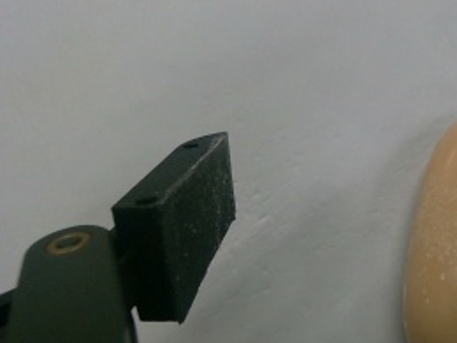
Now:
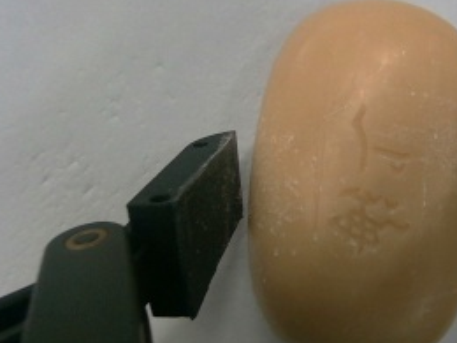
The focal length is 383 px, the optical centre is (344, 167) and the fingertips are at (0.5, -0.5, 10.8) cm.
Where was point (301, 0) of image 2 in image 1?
[446, 111]
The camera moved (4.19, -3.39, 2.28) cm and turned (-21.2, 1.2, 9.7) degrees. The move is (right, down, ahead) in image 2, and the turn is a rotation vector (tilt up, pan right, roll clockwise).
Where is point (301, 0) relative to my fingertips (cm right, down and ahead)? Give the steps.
Match in image 1: (446, 111)
Lens distortion: small
With the camera's turn undone = (446, 111) rotated by (21.2, -1.2, -9.7) degrees = (426, -68)
Parallax in x = 426 - 301 = 125 px
Pixels from centre = 426 - 344 = 82 px
Depth = (focal length * move right - pixels from centre * move ahead) / parallax = (383 * 4.19 - 82 * 2.28) / 125 = (1604.77 - 186.96) / 125 = 1417.81 / 125 = 11.3 cm
Right of the camera = (x - centre x) * depth / focal length = (301 - 344) * 11.3 / 383 = -1.3 cm
Down from the camera = (y - centre y) * depth / focal length = (0 - 167) * 11.3 / 383 = -4.9 cm
Offset = (right, down, depth) - fingertips = (-1.3, -4.9, 11.3) - (0.5, -0.5, 10.8) = (-1.8, -4.4, 0.5) cm
Would the fingertips close on that exact spot? no
